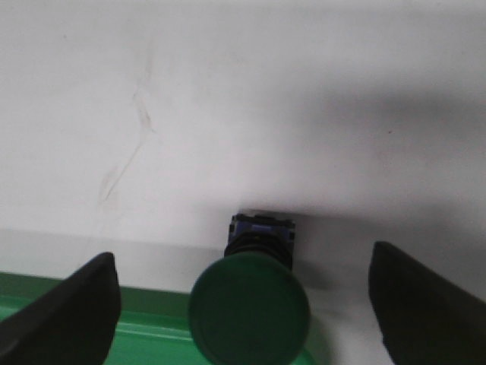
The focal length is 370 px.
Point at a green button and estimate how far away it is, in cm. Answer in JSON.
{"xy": [250, 315], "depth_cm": 12.1}
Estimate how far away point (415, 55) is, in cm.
18.5
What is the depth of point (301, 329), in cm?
12.0
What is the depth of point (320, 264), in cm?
19.5
